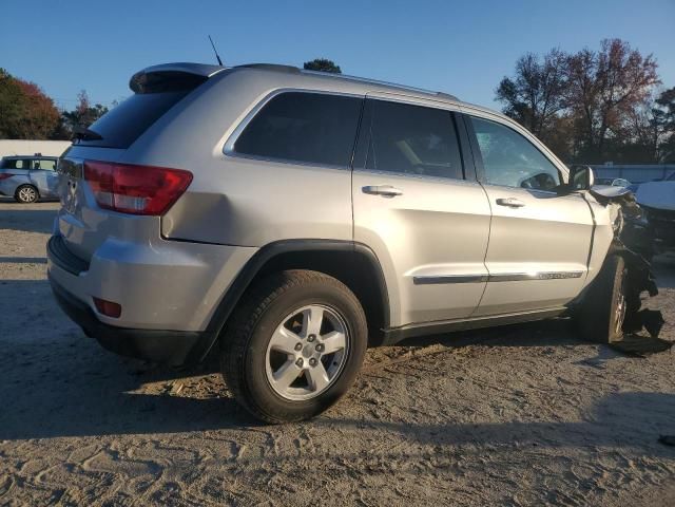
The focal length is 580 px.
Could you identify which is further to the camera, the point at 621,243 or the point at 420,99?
the point at 621,243

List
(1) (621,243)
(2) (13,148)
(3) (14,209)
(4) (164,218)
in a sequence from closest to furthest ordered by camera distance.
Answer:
(4) (164,218), (1) (621,243), (3) (14,209), (2) (13,148)

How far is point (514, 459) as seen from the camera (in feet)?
9.82

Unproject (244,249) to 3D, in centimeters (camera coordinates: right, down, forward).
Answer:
(-48, -2, 294)

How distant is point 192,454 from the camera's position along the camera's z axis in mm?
2932

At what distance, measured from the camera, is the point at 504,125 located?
14.5 feet

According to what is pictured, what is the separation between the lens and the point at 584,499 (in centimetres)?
266

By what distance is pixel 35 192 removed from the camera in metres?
21.2

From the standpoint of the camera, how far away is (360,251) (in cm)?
330

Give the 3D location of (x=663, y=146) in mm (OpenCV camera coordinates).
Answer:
(30318, -9943, 53625)

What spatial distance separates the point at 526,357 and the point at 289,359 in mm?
2267

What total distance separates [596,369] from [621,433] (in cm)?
111

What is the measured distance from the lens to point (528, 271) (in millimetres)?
4285

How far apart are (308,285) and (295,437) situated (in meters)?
0.83

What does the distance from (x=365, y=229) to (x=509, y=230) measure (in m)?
1.35

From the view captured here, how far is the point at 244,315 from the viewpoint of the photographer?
9.90 ft

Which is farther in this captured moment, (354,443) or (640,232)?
(640,232)

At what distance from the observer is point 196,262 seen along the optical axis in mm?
2844

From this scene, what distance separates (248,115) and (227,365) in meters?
1.34

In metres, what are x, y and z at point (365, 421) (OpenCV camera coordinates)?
(0.16, 0.98, 3.37)

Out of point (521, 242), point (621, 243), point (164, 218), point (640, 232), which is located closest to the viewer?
point (164, 218)

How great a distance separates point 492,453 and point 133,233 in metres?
2.15

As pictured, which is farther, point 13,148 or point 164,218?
point 13,148
